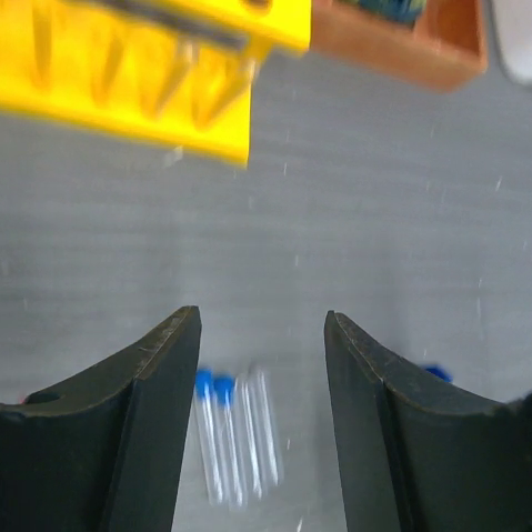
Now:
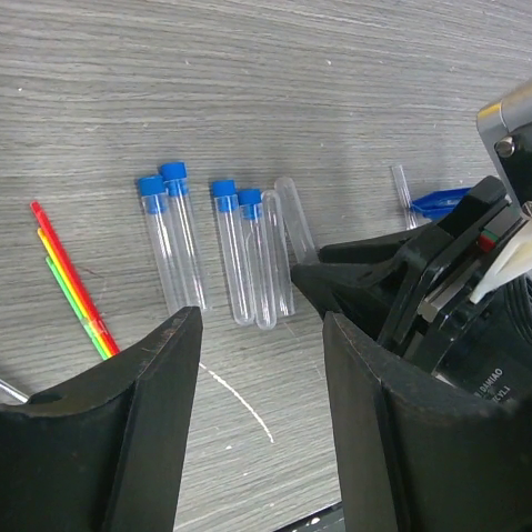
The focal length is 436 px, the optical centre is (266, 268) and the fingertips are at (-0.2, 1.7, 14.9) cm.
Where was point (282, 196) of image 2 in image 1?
[255, 381]
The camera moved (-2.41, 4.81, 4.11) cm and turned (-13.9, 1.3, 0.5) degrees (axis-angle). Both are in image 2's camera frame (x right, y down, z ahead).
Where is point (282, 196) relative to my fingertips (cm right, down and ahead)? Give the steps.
Same point in image 1: (255, 381)
Lens distortion: small
Corrected for the turn = (255, 381) rotated by (13.9, -1.3, -0.5) degrees = (246, 273)
Disparity in y = 273 - 196 = 77 px
Pixels from centre = 273 - 268 = 5 px
Depth = (focal length · move down - pixels from centre · move ahead) / disparity = (436 · 4.81 - 5 · 4.11) / 77 = (2097.16 - 20.55) / 77 = 2076.61 / 77 = 27.0 cm
Right of the camera = (x - centre x) · depth / focal length = (282 - 266) · 27.0 / 436 = 1.0 cm
Down from the camera = (y - centre y) · depth / focal length = (196 - 268) · 27.0 / 436 = -4.5 cm
Offset = (right, down, depth) - fingertips = (1.0, -4.5, 27.0) - (-0.2, 1.7, 14.9) = (1.2, -6.2, 12.1) cm
Between the fingers? no
